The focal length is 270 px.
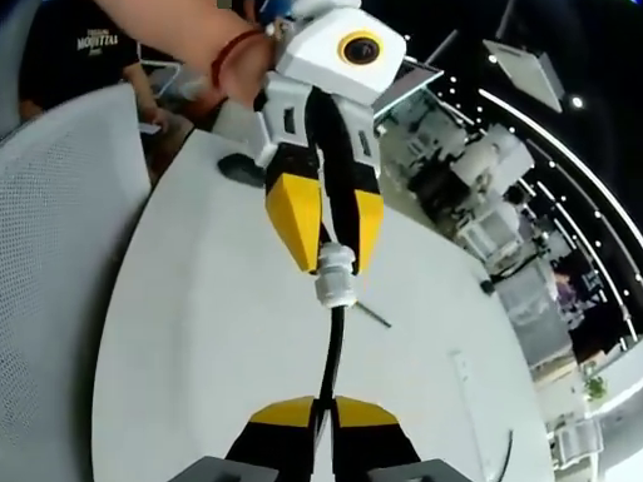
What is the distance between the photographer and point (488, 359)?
0.537 meters

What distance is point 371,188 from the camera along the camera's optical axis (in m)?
0.151

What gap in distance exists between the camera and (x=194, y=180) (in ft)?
1.256

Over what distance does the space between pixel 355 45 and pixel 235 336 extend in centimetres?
27.9

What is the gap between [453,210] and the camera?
10.941ft

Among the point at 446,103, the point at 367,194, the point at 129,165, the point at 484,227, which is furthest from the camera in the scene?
the point at 446,103

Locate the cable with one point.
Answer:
(332, 346)

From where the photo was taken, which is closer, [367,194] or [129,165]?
[367,194]

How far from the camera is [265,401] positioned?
225 mm

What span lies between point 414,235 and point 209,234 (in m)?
0.572

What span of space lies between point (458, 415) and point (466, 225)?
8.718 ft

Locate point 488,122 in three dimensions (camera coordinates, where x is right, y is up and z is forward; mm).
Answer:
(3088, 2320, 3891)

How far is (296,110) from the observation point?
14.1 centimetres

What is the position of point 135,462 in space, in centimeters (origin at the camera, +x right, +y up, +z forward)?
(-15.3, -17.4, 11.5)

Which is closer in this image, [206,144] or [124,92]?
[124,92]

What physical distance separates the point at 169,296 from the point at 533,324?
4.080 feet

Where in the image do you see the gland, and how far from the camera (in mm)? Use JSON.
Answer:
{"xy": [332, 272], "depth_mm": 122}

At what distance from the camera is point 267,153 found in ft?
0.433

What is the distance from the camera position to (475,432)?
343mm
